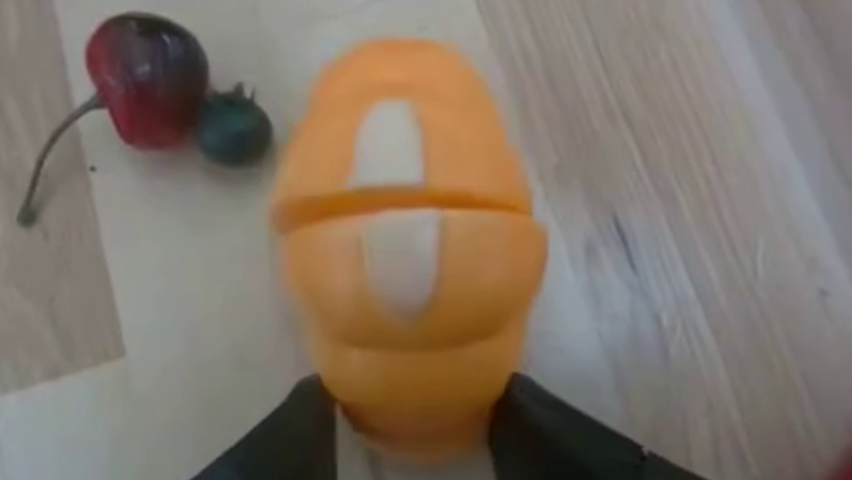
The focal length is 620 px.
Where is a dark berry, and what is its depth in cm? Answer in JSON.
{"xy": [234, 129], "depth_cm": 10.9}
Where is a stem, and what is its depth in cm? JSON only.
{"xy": [69, 126], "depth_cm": 12.2}
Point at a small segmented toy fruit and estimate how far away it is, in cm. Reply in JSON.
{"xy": [408, 253], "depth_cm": 8.0}
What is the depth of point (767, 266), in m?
0.098
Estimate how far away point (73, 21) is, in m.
0.125
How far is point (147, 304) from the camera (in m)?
0.114
